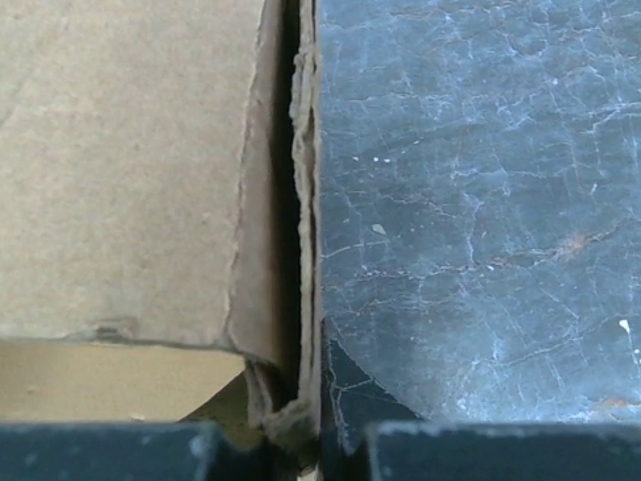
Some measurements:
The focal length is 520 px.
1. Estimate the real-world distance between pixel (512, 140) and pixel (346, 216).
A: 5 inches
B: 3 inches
A
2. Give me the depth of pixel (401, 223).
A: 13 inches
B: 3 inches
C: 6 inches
A
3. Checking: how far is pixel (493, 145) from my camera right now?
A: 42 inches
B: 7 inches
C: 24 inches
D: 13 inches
D
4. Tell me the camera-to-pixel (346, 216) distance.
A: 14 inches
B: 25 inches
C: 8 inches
A
